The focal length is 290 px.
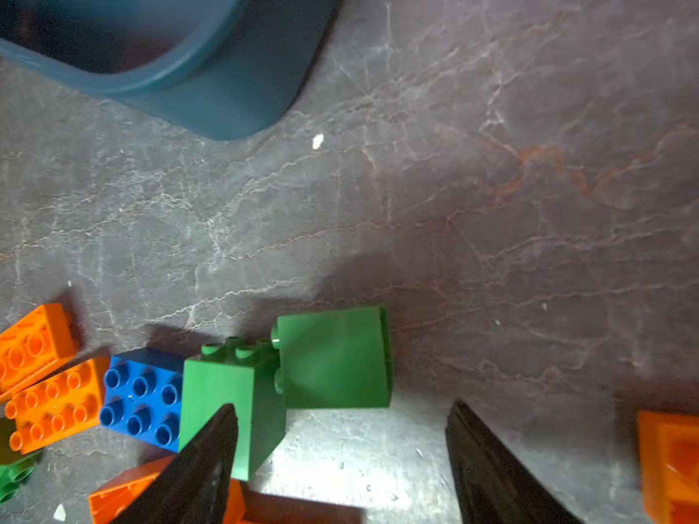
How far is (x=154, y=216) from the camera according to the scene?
0.533 ft

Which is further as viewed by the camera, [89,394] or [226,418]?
[89,394]

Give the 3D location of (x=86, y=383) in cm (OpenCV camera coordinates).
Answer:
(-14.1, 6.1, 15.4)

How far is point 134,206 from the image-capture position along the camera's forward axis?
0.545 ft

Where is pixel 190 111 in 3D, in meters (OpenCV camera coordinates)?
(-0.062, -0.055, 0.111)

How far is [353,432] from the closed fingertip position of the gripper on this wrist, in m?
0.044

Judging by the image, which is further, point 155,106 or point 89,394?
point 89,394

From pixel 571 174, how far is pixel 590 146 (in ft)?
0.040

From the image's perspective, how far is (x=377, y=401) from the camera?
0.101 m

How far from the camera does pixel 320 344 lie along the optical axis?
4.19 inches

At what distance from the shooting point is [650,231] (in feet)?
0.376

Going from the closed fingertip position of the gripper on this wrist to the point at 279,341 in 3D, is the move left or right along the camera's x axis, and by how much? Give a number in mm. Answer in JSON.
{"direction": "left", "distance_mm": 22}

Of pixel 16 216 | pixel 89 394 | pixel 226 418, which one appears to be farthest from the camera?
pixel 16 216

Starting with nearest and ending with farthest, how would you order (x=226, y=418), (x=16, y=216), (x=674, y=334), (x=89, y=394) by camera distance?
1. (x=226, y=418)
2. (x=674, y=334)
3. (x=89, y=394)
4. (x=16, y=216)

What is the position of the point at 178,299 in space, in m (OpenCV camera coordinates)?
(-0.092, 0.019, 0.156)

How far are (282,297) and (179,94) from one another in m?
0.088

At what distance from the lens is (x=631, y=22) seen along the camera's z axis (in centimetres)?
11.9

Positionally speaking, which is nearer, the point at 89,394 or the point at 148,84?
the point at 148,84

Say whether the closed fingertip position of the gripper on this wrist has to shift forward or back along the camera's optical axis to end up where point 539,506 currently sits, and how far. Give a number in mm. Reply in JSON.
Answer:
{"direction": "back", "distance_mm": 37}

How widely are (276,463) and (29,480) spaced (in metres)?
0.164

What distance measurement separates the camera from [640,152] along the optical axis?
0.117 meters

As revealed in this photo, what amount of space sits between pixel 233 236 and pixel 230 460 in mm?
97

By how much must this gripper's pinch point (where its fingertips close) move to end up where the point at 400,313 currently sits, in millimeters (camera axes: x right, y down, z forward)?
(27, -27, 36)

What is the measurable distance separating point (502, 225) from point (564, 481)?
94 millimetres

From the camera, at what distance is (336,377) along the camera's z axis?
0.104m

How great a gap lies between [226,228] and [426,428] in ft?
0.425

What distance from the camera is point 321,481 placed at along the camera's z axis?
135 millimetres
